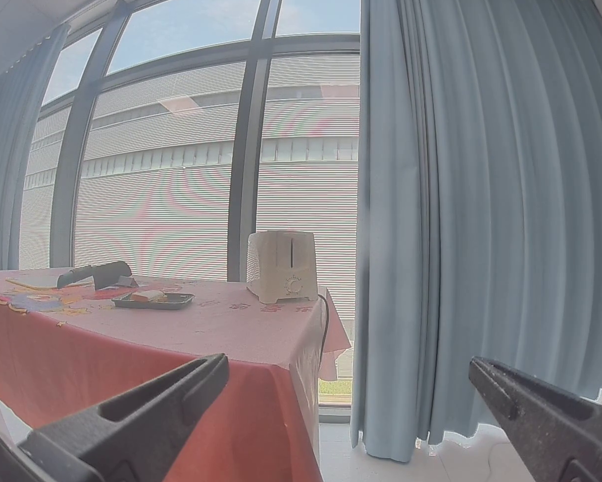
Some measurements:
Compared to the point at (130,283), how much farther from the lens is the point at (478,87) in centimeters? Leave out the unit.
17.3
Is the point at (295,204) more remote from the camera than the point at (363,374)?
yes
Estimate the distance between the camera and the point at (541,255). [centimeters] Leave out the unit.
81.3
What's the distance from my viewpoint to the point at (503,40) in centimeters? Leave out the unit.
83.5
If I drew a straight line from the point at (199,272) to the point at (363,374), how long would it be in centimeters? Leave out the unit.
94.1
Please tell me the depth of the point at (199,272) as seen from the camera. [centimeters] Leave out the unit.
134.1
